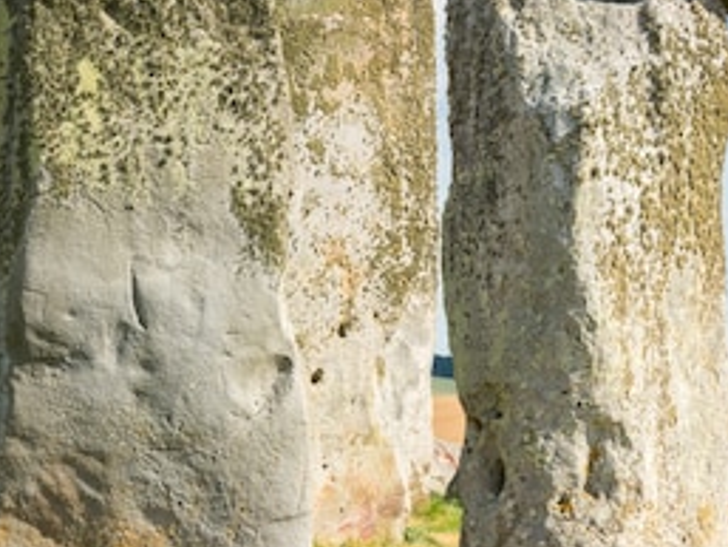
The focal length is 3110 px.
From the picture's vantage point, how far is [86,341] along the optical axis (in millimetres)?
13162

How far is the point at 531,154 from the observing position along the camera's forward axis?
14224mm

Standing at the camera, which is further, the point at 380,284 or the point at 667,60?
the point at 380,284

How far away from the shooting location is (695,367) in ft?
48.5

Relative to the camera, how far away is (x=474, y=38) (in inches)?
568

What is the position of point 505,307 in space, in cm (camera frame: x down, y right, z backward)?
(16, 65, -1429)

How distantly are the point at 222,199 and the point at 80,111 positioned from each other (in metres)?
0.75

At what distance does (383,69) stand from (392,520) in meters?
2.94

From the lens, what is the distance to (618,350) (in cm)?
1426

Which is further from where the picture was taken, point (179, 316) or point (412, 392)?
point (412, 392)

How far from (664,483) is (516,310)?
108 centimetres

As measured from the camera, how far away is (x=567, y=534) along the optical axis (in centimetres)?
1424

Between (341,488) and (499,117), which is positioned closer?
(499,117)

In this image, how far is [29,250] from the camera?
515 inches

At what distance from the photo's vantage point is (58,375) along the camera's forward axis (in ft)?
43.1

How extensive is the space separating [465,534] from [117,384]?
2.18 metres

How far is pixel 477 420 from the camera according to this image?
14.5 m

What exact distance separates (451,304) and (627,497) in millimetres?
1204

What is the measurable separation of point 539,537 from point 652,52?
2.31 metres

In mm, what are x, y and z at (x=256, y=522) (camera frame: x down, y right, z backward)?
(1083, -468, -13531)

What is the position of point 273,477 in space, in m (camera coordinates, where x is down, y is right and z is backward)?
(0.89, -0.39, -13.55)
